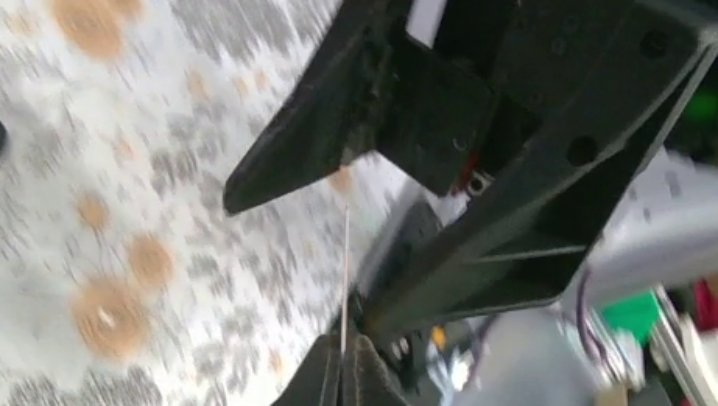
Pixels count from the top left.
The z-distance from the camera to pixel (633, 142) is 0.195 m.
In the real scene, pixel (633, 142) and pixel (642, 128) are separated by 0.005 m, point to point.
The distance from the camera to pixel (391, 94) is 0.261 m.
The estimated depth of pixel (642, 128) from the camera is 0.193 m.
Pixel (530, 24) sits 0.217 m from the camera.
The range from the camera to pixel (550, 316) is 0.829 m.
The distance from the camera to pixel (170, 283) is 0.349 m.
The range from the camera to pixel (243, 24) is 0.514 m.
